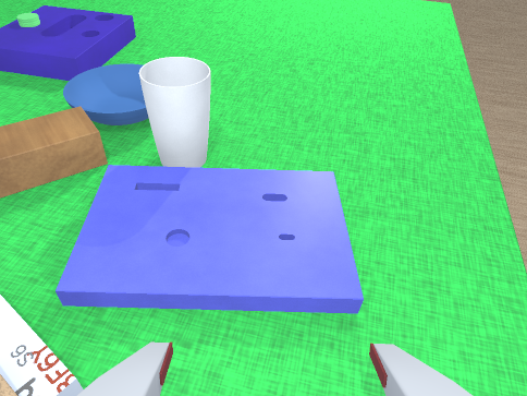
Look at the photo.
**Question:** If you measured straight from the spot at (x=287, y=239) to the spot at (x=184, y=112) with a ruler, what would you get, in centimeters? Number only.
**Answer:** 11.8

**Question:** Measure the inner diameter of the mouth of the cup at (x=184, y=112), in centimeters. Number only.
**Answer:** 5.0

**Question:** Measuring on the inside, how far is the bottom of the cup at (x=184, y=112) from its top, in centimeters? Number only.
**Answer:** 7.2

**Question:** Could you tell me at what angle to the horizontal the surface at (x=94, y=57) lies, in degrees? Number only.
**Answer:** 90

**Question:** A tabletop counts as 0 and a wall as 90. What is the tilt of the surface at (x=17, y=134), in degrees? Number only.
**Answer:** 0

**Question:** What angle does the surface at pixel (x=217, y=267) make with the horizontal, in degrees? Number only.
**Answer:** 0

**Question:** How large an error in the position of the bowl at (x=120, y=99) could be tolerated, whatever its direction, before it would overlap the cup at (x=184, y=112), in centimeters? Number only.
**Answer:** 2.8

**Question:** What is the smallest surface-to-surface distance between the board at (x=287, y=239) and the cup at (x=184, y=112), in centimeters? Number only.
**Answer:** 1.1

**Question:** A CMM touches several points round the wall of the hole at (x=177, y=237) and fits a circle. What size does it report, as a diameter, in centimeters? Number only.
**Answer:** 1.6

